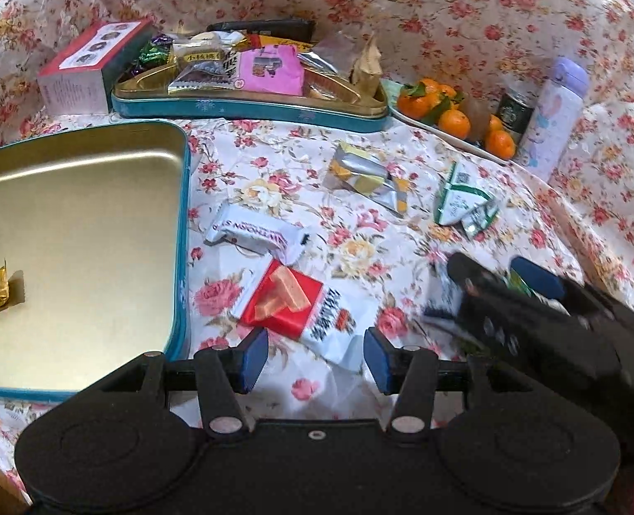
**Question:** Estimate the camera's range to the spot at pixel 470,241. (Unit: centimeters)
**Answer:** The depth is 25 centimeters.

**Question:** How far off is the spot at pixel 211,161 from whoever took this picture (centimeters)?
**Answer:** Approximately 24 centimeters.

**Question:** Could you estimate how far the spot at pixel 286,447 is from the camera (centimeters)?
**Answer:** The camera is 5 centimeters from the spot at pixel 286,447.

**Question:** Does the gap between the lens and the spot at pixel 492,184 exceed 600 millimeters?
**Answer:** No

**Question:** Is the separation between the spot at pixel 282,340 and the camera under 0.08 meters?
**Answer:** No

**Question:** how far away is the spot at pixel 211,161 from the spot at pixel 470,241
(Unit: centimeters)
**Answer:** Close to 24 centimeters.

